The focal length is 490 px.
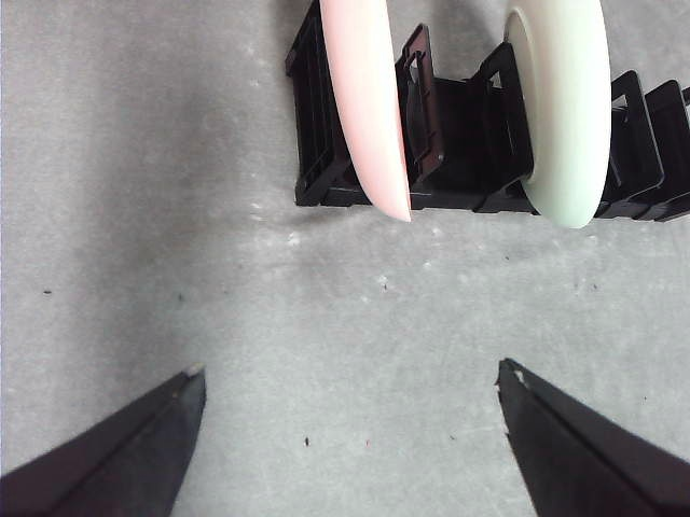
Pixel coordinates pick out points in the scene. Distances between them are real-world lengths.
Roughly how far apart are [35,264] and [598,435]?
304mm

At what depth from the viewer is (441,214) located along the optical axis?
40.7 cm

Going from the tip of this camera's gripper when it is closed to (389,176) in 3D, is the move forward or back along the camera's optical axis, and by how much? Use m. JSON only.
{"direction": "forward", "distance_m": 0.132}

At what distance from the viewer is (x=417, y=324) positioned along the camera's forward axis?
14.70 inches

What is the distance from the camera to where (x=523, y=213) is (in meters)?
0.442

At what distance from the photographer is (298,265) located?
1.142 feet

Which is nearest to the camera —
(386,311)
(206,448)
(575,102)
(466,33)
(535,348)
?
(575,102)

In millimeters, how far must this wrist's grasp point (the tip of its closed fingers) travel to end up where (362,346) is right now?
231

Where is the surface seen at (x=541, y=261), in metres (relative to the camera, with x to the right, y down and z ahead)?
(0.167, 0.002, 0.436)

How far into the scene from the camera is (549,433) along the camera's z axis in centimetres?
9.5

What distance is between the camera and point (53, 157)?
0.992 feet

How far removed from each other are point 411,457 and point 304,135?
0.795 ft

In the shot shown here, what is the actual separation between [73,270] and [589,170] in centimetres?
30.9

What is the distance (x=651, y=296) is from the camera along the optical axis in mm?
479

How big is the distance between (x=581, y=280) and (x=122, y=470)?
1.442 ft

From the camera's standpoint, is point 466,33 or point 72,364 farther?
point 466,33

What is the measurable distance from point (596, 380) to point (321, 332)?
253mm

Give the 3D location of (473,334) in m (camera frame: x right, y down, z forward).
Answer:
(0.096, 0.060, 0.391)

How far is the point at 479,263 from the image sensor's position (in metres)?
0.410

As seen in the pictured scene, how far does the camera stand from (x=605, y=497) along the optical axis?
7.8cm

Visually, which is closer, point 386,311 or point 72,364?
point 72,364

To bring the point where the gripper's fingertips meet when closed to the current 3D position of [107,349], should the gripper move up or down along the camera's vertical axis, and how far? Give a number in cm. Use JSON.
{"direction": "down", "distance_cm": 2.3}

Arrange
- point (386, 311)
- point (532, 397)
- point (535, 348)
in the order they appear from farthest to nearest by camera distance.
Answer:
point (535, 348) → point (386, 311) → point (532, 397)

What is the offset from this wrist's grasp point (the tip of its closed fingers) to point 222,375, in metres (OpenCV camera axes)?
(-0.084, 0.044, 0.187)

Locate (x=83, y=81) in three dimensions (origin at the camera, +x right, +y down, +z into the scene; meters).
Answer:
(-0.176, -0.116, 0.321)

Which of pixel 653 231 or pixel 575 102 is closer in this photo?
pixel 575 102

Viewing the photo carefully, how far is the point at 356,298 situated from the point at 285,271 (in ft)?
0.185
